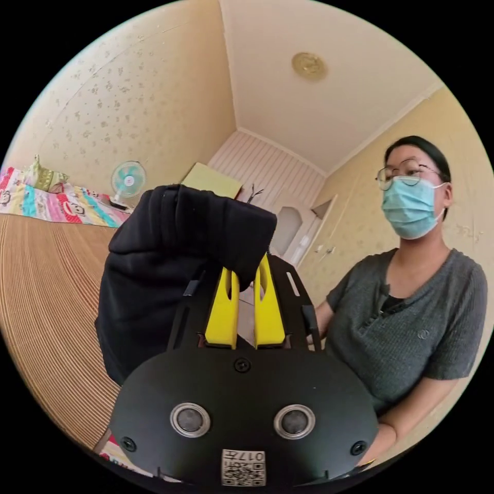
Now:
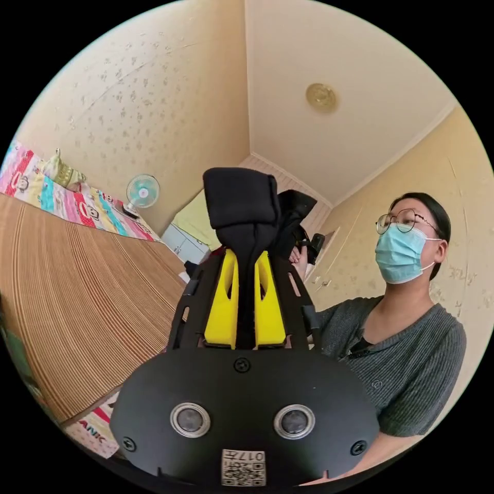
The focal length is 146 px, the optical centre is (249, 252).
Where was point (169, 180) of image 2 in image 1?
[155, 164]
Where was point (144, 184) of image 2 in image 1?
[129, 172]
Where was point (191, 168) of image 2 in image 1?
[176, 149]
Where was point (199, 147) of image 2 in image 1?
[182, 128]
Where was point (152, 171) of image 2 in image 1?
[136, 157]
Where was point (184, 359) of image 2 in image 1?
on the gripper
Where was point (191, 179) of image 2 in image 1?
[178, 160]
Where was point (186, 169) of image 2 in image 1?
[171, 151]
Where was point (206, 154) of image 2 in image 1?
[190, 133]
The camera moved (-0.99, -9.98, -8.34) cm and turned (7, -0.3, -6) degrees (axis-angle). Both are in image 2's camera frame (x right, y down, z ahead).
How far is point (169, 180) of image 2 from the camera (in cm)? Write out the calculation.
Same point in image 1: (155, 164)
Lens distortion: too large to triangulate
Depth: about 182.1 cm
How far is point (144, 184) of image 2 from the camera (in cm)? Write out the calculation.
Same point in image 1: (129, 172)
Lens distortion: too large to triangulate
Depth: about 125.8 cm
